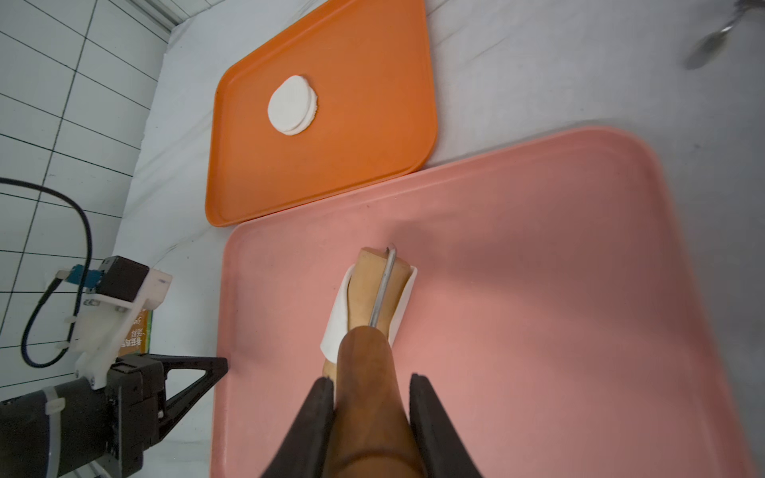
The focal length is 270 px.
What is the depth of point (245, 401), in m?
0.270
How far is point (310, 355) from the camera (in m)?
0.243
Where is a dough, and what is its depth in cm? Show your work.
Position in the image: (293, 102)
Endpoints: (273, 126), (311, 88)
Span in pixels = √((311 - 273)² + (126 - 88)²) = 54 px
Actual span ≈ 5.9 cm
Depth = focal length × actual span / span in pixels = 270 × 5.9 / 54 = 29.5 cm
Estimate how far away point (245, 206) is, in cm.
32.3
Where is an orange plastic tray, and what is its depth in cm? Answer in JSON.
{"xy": [357, 45], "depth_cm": 28.3}
